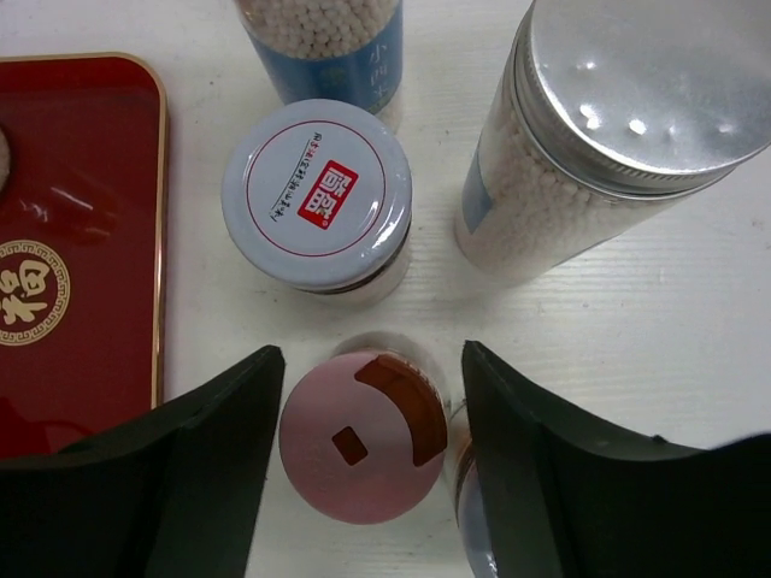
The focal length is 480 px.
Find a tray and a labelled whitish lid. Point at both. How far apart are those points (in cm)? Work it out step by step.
Tray: at (81, 114), depth ≈ 25.5 cm
Labelled whitish lid: at (317, 186), depth ≈ 14.9 cm
Difference in the image plane ≈ 15.8 cm
Depth difference = 25.5 − 14.9 = 10.6 cm
Distance = √(difference in the image plane² + depth difference²) = √(15.8² + 10.6²) = 19.0 cm
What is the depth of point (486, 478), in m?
0.112
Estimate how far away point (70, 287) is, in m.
0.244
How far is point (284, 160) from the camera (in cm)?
15.0
